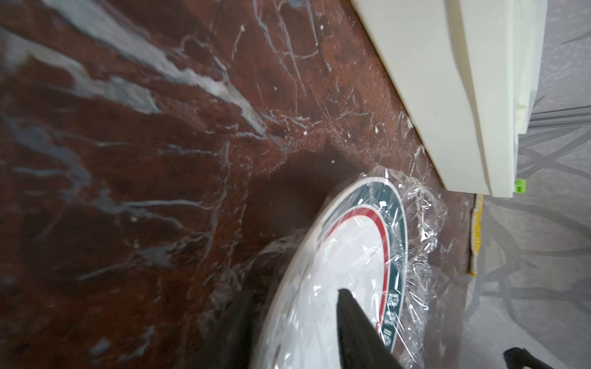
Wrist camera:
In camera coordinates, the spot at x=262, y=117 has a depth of 10.1 cm.
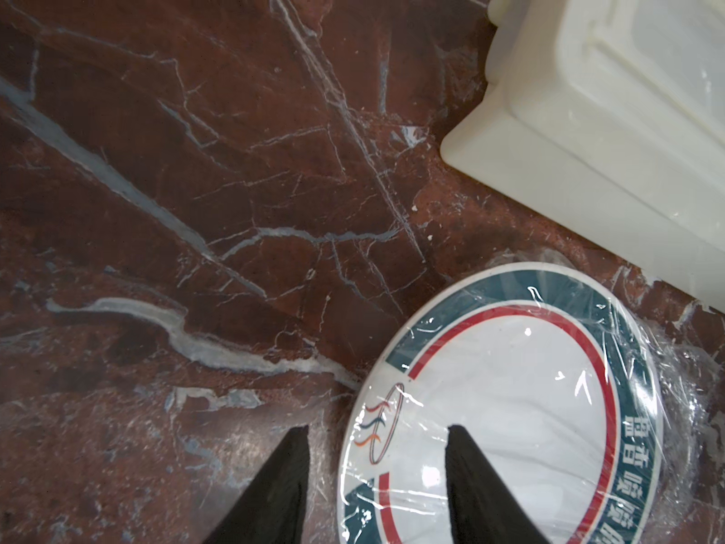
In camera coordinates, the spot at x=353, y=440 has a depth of 12.9 cm.
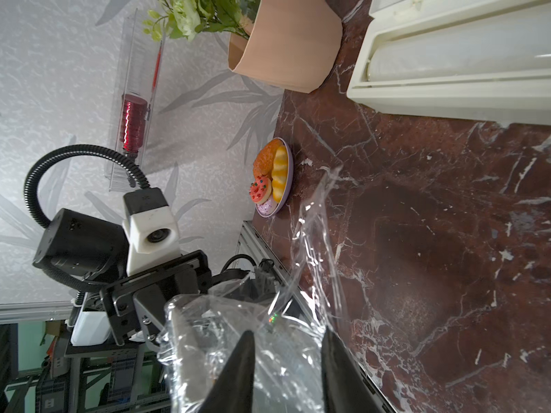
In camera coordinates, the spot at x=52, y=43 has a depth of 51.9 cm.
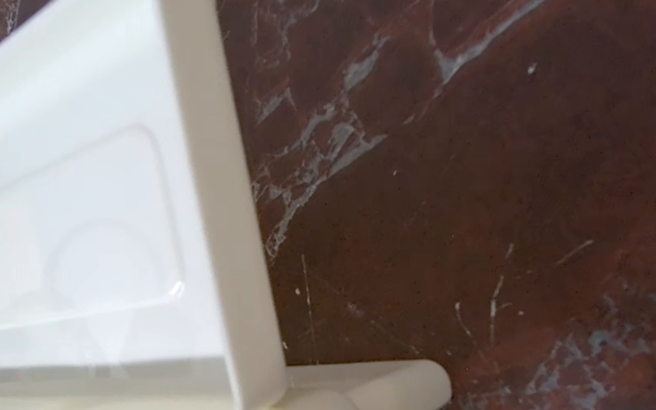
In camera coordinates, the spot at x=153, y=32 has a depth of 9.3 cm.
